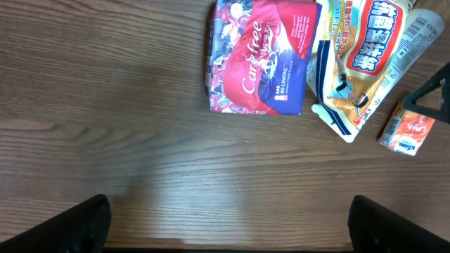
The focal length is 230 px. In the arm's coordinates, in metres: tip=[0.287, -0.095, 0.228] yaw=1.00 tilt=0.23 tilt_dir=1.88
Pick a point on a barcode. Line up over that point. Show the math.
Barcode: pixel (415, 27)
Going straight down, the gripper lands at: (200, 104)
Gap right in the image ≈ 0.266 m
Gap up in the image ≈ 0.103 m
Image right, in the arm's axes = (cos(yaw), sin(yaw)) = (cos(1.00), sin(1.00)) = (0.540, 0.841)
Image up, in the arm's axes = (-sin(yaw), cos(yaw)) = (-0.841, 0.540)
Move = gap right * image right + gap up * image up = 0.266 * (0.540, 0.841) + 0.103 * (-0.841, 0.540) = (0.057, 0.279) m
Target = tip + move = (0.287, -0.095) + (0.057, 0.279) = (0.344, 0.184) m
Distance to move = sqrt(0.057^2 + 0.279^2) = 0.285 m
Lined up to begin with (within 0.02 m)? 0.285 >= 0.02, so no
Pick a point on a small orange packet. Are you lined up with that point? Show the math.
Small orange packet: pixel (408, 126)
Going straight down, the gripper lands at: (200, 104)
Gap right in the image ≈ 0.313 m
Gap up in the image ≈ -0.033 m
Image right, in the arm's axes = (cos(yaw), sin(yaw)) = (cos(1.00), sin(1.00)) = (0.540, 0.841)
Image up, in the arm's axes = (-sin(yaw), cos(yaw)) = (-0.841, 0.540)
Move = gap right * image right + gap up * image up = 0.313 * (0.540, 0.841) + (-0.033) * (-0.841, 0.540) = (0.197, 0.245) m
Target = tip + move = (0.287, -0.095) + (0.197, 0.245) = (0.484, 0.150) m
Distance to move = sqrt(0.197^2 + 0.245^2) = 0.314 m
Lined up (within 0.02 m)? 0.314 >= 0.02, so no
